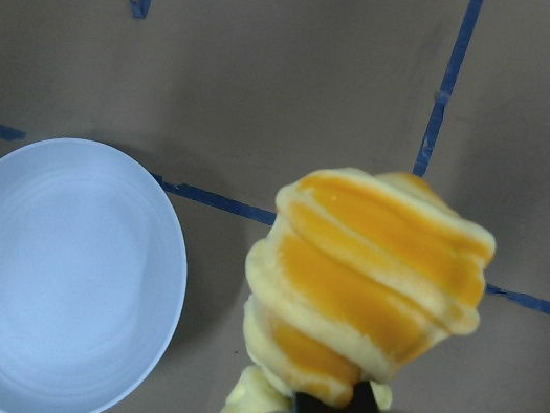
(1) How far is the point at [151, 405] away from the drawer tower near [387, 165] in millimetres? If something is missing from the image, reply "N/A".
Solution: N/A
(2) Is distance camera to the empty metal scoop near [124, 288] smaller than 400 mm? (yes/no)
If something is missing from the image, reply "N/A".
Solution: N/A
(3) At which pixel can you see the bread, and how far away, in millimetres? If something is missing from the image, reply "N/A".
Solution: [369, 279], 157 mm
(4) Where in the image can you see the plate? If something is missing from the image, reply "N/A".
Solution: [61, 279]
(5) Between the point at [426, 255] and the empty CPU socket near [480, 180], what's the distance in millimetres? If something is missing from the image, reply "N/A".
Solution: N/A
